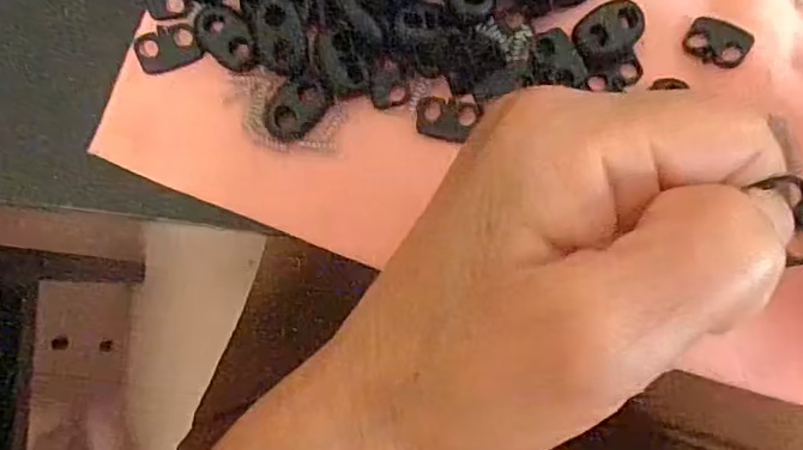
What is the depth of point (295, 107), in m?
0.19
